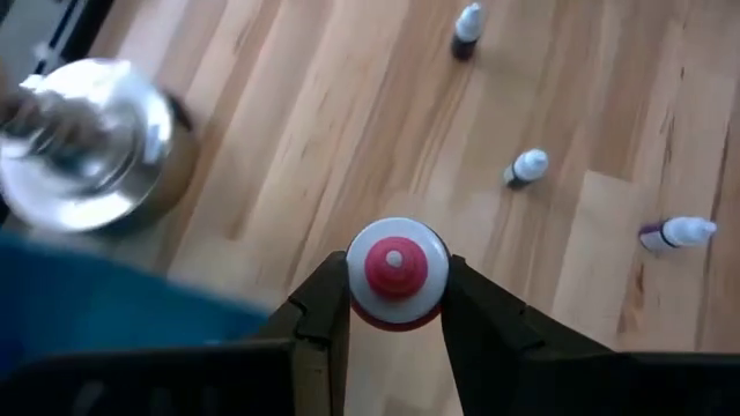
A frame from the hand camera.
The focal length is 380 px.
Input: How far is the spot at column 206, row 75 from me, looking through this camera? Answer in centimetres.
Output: About 30.0 centimetres
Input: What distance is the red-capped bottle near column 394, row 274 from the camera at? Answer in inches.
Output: About 3.6 inches
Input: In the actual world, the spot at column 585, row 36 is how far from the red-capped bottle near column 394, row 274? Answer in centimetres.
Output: About 29.5 centimetres
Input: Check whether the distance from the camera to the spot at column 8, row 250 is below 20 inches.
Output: Yes
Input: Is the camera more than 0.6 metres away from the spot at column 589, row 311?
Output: No
